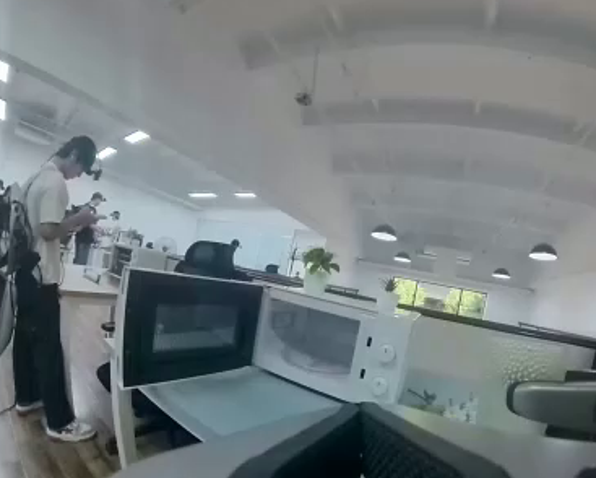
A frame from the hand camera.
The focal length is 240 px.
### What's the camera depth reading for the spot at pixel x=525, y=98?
2.00 m.

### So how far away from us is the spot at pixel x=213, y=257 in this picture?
1.47 m.

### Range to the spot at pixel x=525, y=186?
3.05 m.

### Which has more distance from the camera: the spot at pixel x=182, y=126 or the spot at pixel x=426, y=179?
The spot at pixel x=426, y=179.

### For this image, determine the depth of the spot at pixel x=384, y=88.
2.96 m.

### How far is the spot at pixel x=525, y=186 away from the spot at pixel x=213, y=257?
4.68 m.

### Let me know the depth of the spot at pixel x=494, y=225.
4.15 m.

